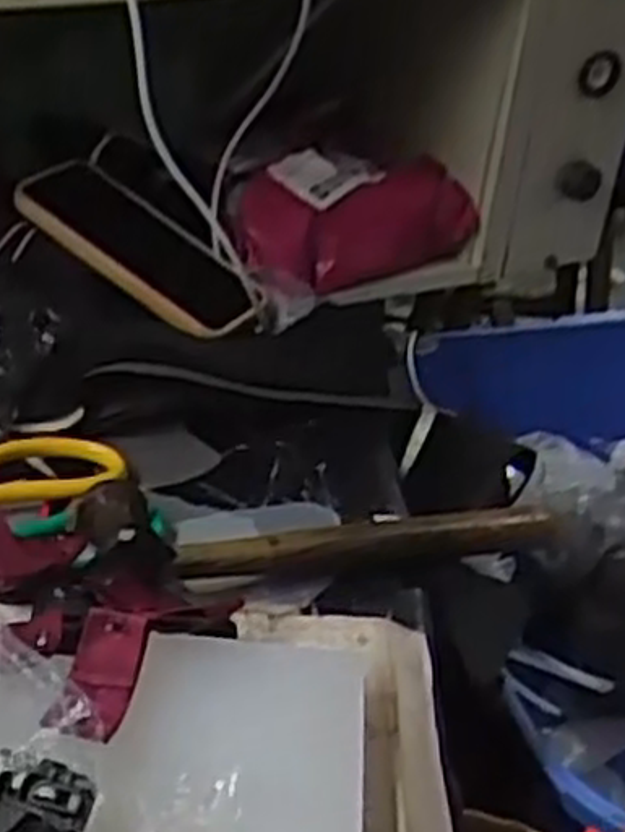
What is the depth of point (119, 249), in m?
0.741
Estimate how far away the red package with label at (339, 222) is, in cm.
81.1
